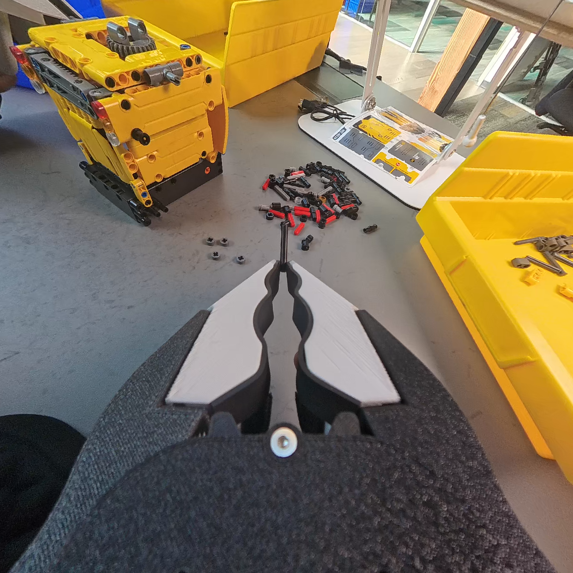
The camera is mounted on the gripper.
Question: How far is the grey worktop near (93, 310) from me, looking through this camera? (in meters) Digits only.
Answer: 0.169

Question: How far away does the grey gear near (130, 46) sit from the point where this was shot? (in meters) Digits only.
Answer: 0.153

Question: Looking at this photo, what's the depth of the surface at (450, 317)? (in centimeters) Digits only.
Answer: 20.8

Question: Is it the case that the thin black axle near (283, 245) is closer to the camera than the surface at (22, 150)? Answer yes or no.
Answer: Yes

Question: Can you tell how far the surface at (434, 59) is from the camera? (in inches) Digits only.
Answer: 115.7

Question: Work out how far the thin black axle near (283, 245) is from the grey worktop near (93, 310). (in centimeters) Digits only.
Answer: 14.2

